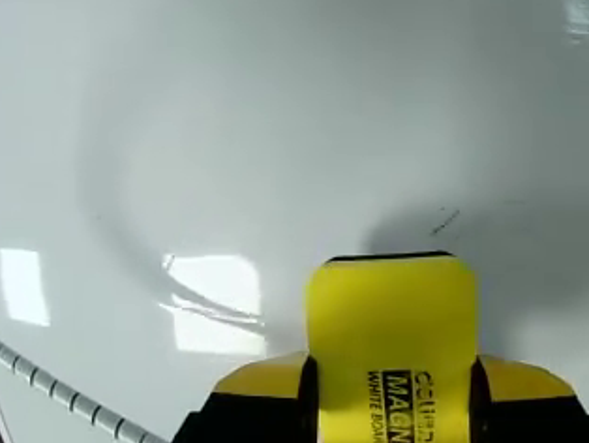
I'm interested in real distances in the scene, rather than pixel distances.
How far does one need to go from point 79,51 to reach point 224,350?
0.590ft

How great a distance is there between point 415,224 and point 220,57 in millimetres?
115

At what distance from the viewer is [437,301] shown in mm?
95

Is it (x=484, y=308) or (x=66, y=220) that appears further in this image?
(x=66, y=220)

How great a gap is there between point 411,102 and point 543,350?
0.124 m

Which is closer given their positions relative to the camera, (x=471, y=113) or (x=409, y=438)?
(x=409, y=438)

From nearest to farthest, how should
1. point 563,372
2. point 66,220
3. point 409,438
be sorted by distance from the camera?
point 409,438, point 563,372, point 66,220

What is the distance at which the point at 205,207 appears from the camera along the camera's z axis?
0.572ft

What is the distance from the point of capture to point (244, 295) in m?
0.172

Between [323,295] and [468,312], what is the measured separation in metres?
0.038

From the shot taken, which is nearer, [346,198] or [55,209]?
[346,198]

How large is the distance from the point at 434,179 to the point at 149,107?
13.7cm

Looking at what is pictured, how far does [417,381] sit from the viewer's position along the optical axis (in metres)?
0.094

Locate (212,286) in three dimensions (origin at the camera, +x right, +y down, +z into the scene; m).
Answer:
(-0.038, 0.029, 0.175)

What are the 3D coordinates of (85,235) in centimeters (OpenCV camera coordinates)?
(-11.4, 0.9, 19.2)

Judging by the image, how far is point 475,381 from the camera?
86 mm

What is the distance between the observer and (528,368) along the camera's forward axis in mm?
82

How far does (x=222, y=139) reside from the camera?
171 millimetres

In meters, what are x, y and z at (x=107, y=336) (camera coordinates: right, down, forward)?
(-0.105, 0.062, 0.193)

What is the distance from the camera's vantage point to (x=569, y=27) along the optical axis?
13.2 cm

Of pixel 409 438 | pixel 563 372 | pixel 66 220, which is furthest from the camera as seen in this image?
pixel 66 220

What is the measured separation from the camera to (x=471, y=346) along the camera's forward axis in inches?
3.63

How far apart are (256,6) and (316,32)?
34mm
